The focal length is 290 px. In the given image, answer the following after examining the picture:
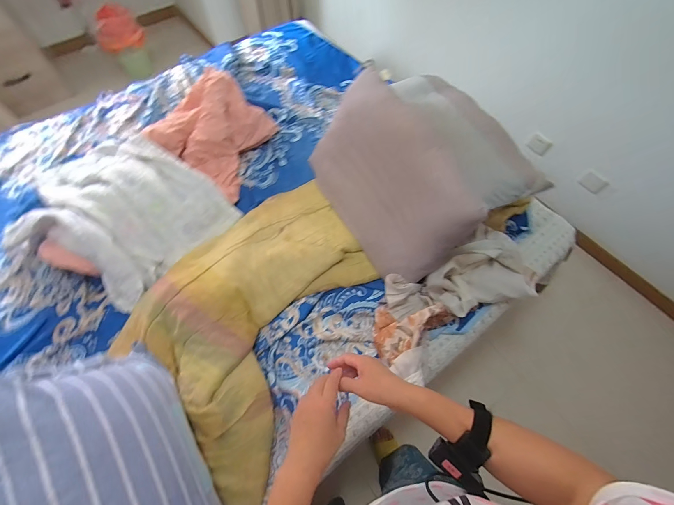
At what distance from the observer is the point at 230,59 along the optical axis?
4.925ft

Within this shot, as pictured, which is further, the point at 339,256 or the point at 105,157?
the point at 105,157

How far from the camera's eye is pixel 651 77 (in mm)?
812

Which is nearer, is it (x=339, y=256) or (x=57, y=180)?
(x=339, y=256)

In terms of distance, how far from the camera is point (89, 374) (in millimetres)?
634

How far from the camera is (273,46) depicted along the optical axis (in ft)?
5.225

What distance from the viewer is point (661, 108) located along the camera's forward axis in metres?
0.814

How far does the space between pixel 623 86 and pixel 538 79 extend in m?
0.466

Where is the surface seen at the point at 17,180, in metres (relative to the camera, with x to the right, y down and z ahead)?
(-1.316, -0.295, 1.214)

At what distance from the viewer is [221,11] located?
2.165m

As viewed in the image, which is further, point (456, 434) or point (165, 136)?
point (165, 136)

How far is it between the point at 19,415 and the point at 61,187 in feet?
3.165

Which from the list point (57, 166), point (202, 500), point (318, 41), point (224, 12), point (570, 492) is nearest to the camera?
point (570, 492)

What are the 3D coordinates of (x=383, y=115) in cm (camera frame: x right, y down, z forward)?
(13.8, -40.8, 87.7)

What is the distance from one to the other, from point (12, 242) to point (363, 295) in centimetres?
118.9

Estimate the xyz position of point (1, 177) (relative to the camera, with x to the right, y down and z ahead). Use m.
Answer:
(-1.384, -0.308, 1.215)

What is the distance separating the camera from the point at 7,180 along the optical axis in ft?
3.989

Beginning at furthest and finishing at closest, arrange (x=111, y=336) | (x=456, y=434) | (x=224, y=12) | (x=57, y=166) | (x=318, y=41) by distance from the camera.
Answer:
(x=224, y=12) > (x=318, y=41) > (x=57, y=166) > (x=111, y=336) > (x=456, y=434)

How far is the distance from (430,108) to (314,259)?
671mm

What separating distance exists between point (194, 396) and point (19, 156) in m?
1.360

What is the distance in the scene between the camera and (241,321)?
2.926ft

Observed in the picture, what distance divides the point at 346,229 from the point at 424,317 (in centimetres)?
38.7

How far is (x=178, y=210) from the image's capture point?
100.5 centimetres
